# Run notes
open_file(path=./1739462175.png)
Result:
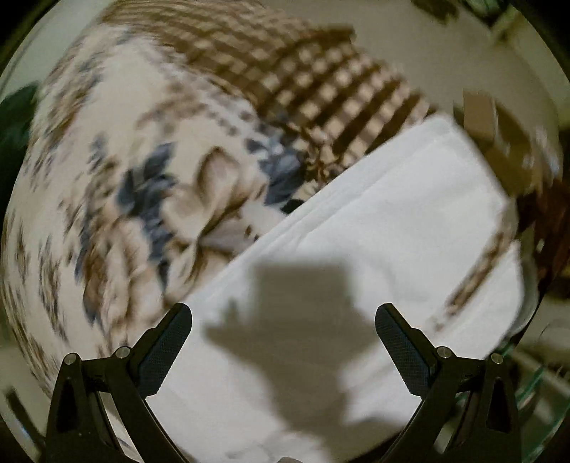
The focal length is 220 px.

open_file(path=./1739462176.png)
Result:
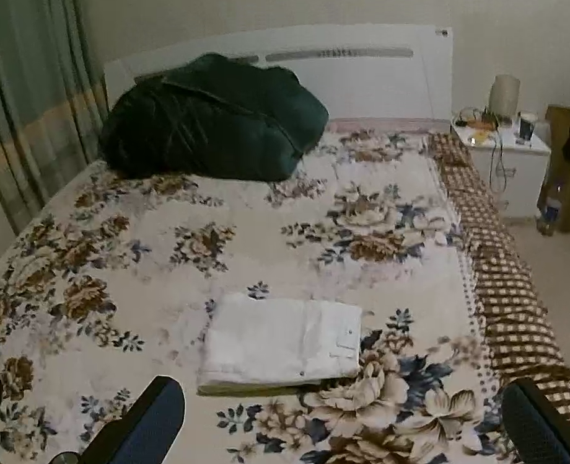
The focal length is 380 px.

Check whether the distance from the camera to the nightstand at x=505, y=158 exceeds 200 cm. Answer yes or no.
No.
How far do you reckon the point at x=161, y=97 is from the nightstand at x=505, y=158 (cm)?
Around 144.3 cm.
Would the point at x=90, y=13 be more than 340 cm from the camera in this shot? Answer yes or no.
No.
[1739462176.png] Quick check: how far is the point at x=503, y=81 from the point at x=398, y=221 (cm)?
Around 111.5 cm.
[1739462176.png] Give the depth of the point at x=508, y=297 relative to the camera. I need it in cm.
Around 73.7 cm.
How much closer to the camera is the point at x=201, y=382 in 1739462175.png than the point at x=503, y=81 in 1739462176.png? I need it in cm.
128.1 cm.
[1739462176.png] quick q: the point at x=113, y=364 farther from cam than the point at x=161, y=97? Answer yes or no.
No.
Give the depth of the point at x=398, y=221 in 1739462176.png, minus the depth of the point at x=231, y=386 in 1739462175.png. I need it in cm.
79.6 cm.
